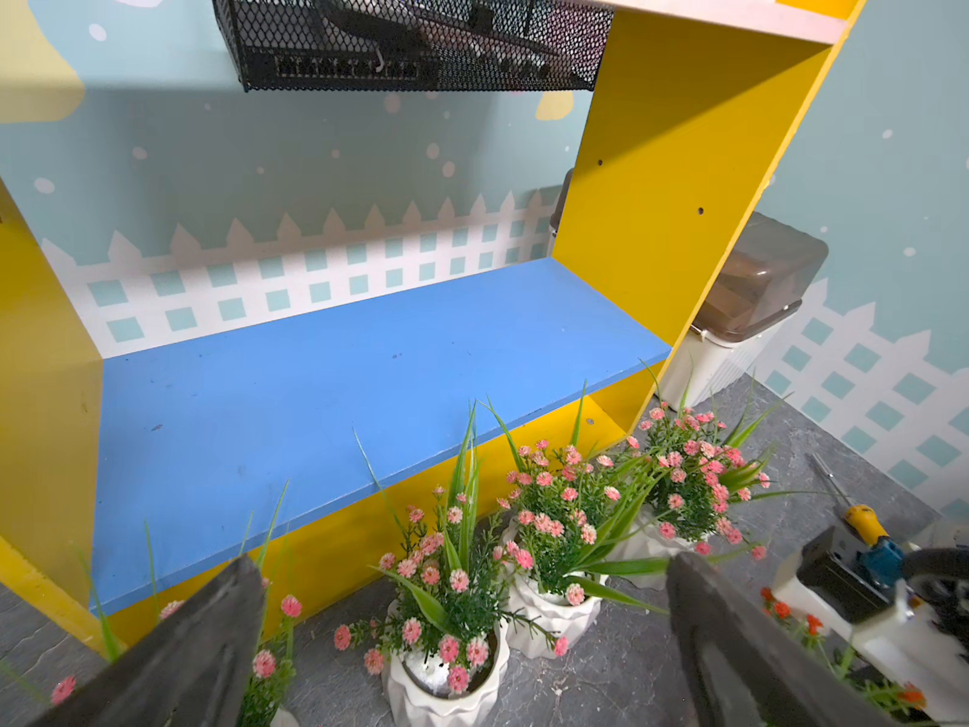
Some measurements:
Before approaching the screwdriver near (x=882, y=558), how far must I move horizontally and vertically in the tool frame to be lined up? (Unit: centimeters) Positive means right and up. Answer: [22.6, -10.3]
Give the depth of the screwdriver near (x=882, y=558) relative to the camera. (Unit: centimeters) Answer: 21.7
